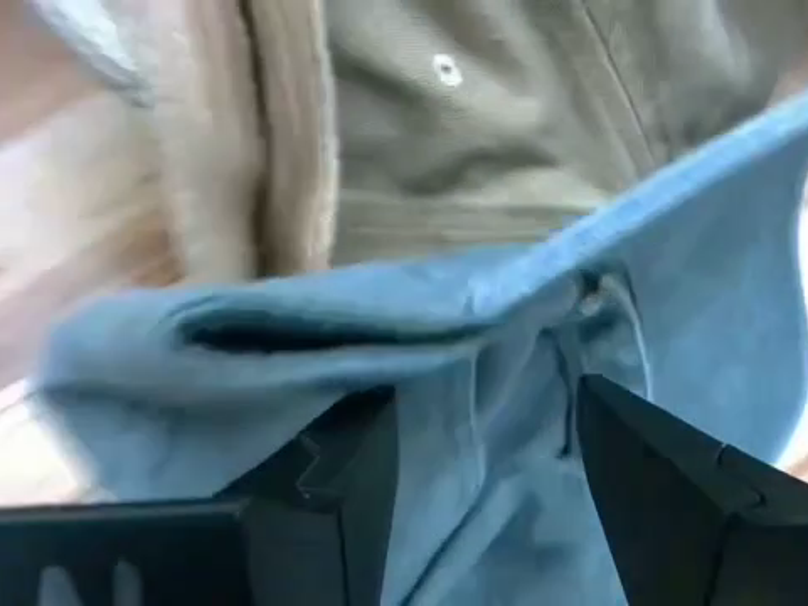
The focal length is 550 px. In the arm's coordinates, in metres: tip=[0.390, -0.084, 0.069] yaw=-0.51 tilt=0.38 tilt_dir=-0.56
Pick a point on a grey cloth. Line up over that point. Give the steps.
Grey cloth: at (650, 300)
Going straight down, the gripper lands at: (413, 300)
Error right in the image ≈ 0.074 m
Error up in the image ≈ -0.003 m
Image right, in the arm's axes = (cos(yaw), sin(yaw)) = (cos(-0.51), sin(-0.51)) = (0.873, -0.488)
Image up, in the arm's axes = (-sin(yaw), cos(yaw)) = (0.488, 0.873)
Move = error right × image right + error up × image up = 0.074 × (0.873, -0.488) + (-0.003) × (0.488, 0.873) = (0.063, -0.039) m
Target = tip + move = (0.390, -0.084) + (0.063, -0.039) = (0.453, -0.123) m
Distance to move = √(0.063² + (-0.039)²) = 0.074 m
Lined up before moving (within 0.02 m)? 0.074 ≥ 0.02, so no
